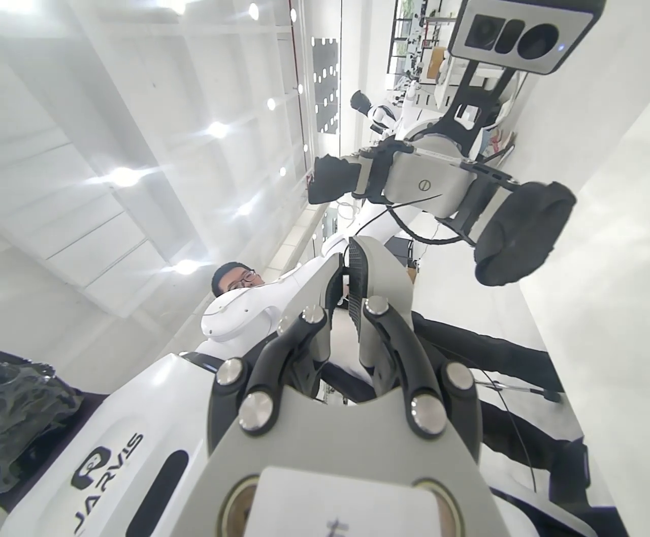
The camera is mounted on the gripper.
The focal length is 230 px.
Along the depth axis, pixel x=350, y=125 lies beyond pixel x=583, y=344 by 18.3 ft.
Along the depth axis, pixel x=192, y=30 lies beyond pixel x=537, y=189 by 10.8 ft.
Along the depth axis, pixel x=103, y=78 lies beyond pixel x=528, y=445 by 6.5 ft.
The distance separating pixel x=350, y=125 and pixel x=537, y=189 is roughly 21.7 ft.
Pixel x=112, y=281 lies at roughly 10.2 ft from the camera.
